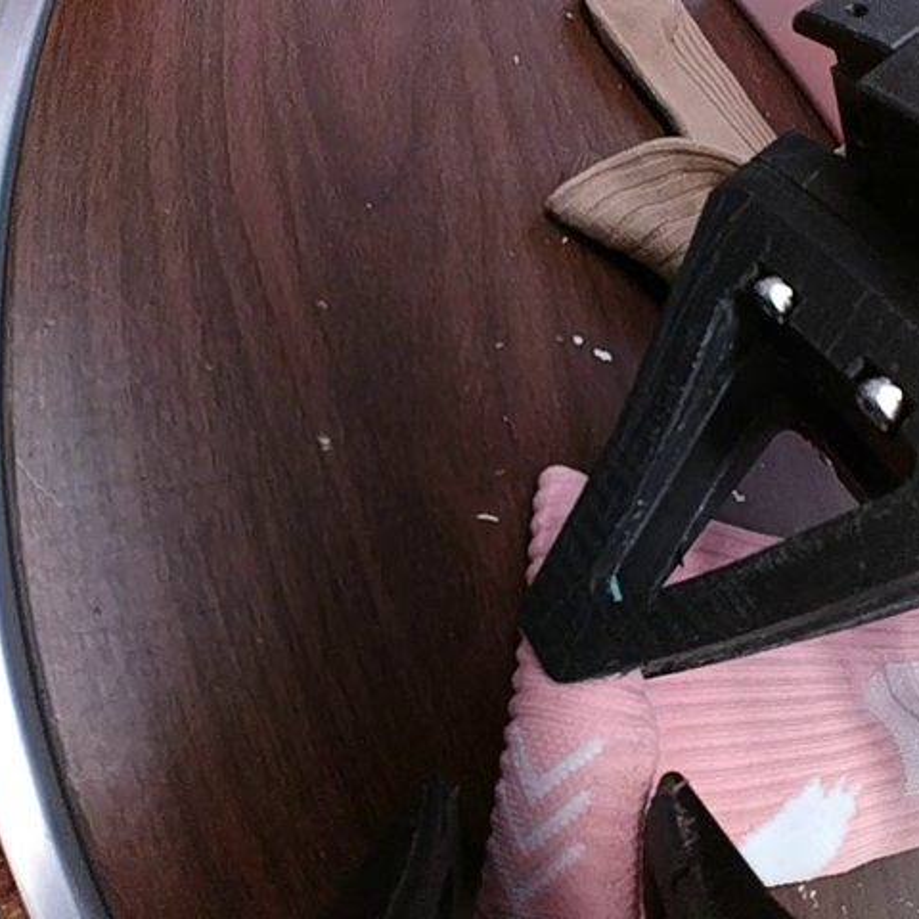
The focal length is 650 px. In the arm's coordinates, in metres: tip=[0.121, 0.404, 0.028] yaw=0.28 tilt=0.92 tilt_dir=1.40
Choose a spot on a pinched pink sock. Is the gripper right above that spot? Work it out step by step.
Pinched pink sock: pixel (841, 751)
Going straight down, the gripper lands at: (552, 803)
Offset right in the image ~ 0.074 m
Offset up in the image ~ 0.001 m
Image right, in the arm's axes = (cos(yaw), sin(yaw)) = (cos(0.28), sin(0.28)) = (0.961, 0.276)
Image up, in the arm's axes = (-sin(yaw), cos(yaw)) = (-0.276, 0.961)
Move = offset right * image right + offset up * image up = 0.074 * (0.961, 0.276) + 0.001 * (-0.276, 0.961) = (0.071, 0.021) m
New position = tip + move = (0.121, 0.404) + (0.071, 0.021) = (0.192, 0.425) m
Length of the move = sqrt(0.071**2 + 0.021**2) = 0.074 m
Lined up (within 0.02 m)? 0.074 >= 0.02, so no
